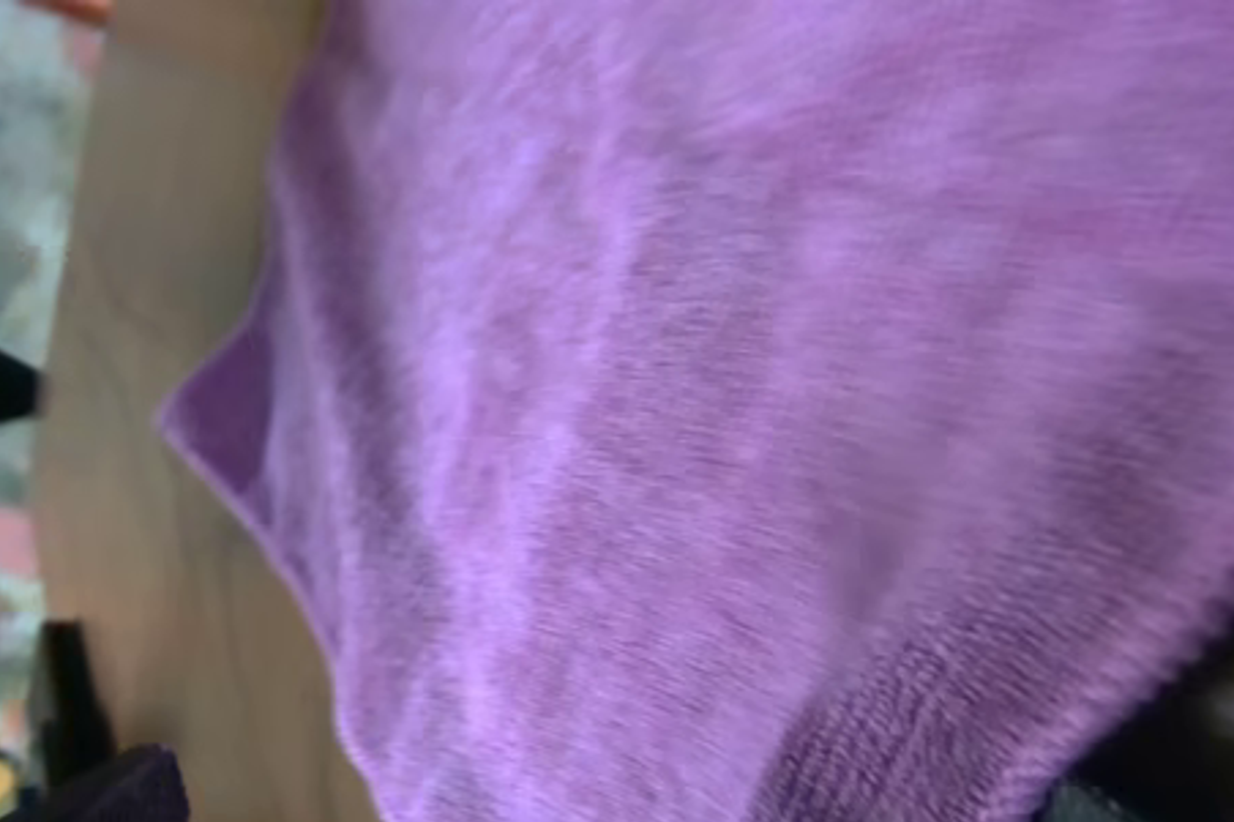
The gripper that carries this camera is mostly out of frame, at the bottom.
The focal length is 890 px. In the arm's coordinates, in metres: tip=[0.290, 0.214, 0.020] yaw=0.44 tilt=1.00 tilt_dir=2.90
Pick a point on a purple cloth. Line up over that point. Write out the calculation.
Purple cloth: at (801, 380)
Spot straight below the gripper: (780, 777)
Gap right in the image ≈ 0.001 m
Gap up in the image ≈ 0.054 m
Image right, in the arm's axes = (cos(yaw), sin(yaw)) = (cos(0.44), sin(0.44)) = (0.905, 0.426)
Image up, in the arm's axes = (-sin(yaw), cos(yaw)) = (-0.426, 0.905)
Move = gap right × image right + gap up × image up = 0.001 × (0.905, 0.426) + 0.054 × (-0.426, 0.905) = (-0.022, 0.049) m
Goal = tip + move = (0.290, 0.214) + (-0.022, 0.049) = (0.268, 0.263) m
Length of the move = √((-0.022)² + 0.049²) = 0.054 m
Lined up before moving (within 0.02 m)? 0.054 ≥ 0.02, so no
